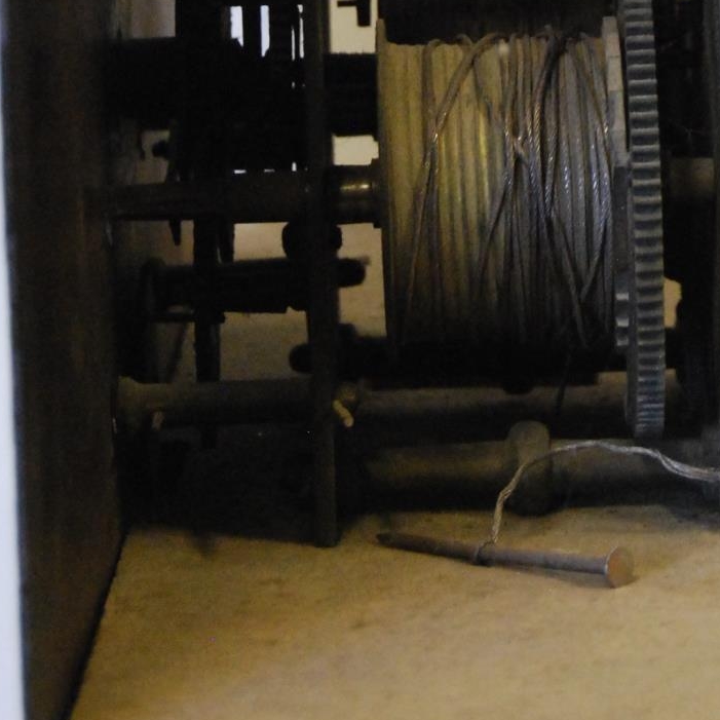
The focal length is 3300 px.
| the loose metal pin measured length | 3.8 cm. |
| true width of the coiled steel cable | 3.5 cm. |
